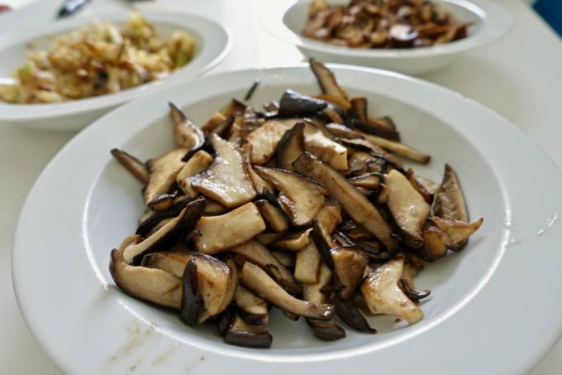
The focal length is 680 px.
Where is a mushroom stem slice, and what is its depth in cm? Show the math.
Location: (347, 198)
Endpoints: (301, 155), (397, 243)
Apparent size = √((397 - 301)² + (243 - 155)²) = 130 px
Actual size ≈ 6.3 cm
Depth = focal length × actual size / apparent size = 680 × 6.3 / 130 = 33.0 cm
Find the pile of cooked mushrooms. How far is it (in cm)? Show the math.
Location: (288, 218)
Endpoints: (113, 252), (480, 218)
Apparent size = √((480 - 113)² + (252 - 218)²) = 369 px
Actual size ≈ 17.3 cm
Depth = focal length × actual size / apparent size = 680 × 17.3 / 369 = 31.9 cm
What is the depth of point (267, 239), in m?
0.31
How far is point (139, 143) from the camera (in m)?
0.38
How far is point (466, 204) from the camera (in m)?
0.34
